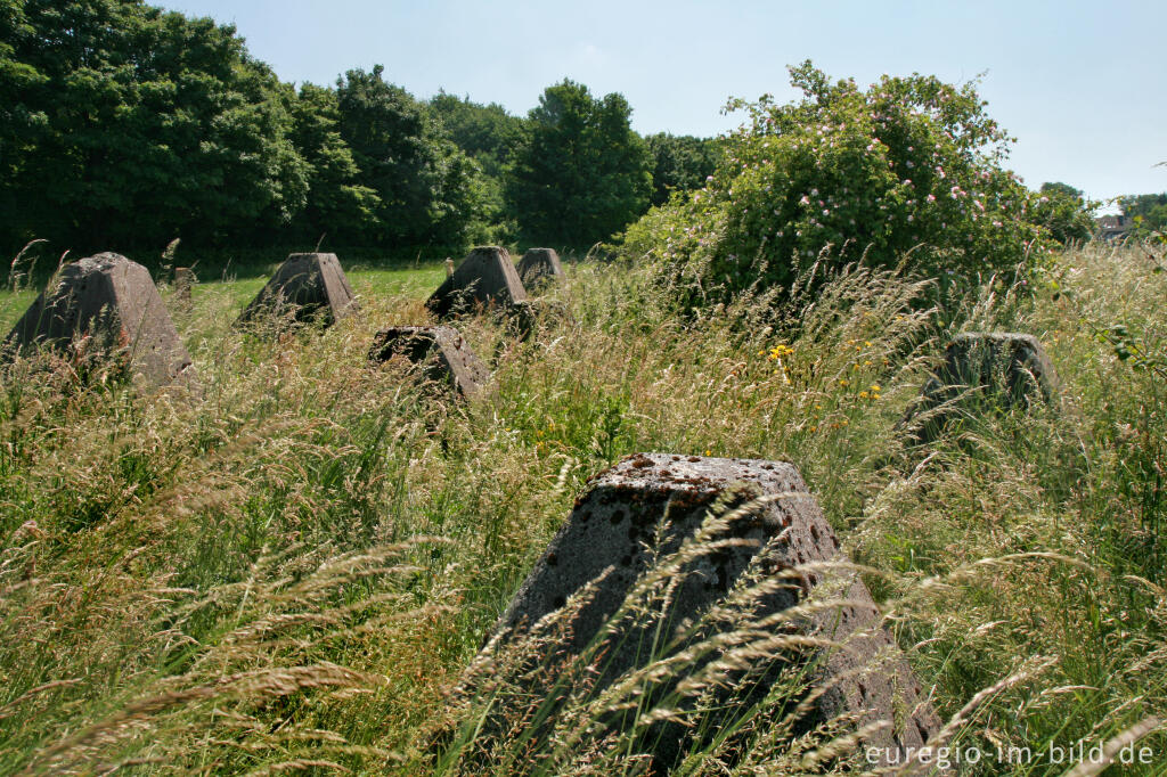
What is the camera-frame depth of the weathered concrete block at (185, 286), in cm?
695.1
